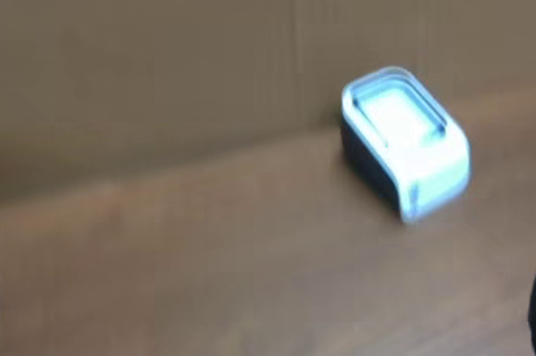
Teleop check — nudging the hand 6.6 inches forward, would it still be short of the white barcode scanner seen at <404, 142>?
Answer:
Yes.
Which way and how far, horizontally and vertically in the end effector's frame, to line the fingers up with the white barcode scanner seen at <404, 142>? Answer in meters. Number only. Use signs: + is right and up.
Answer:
[0.142, -0.175]
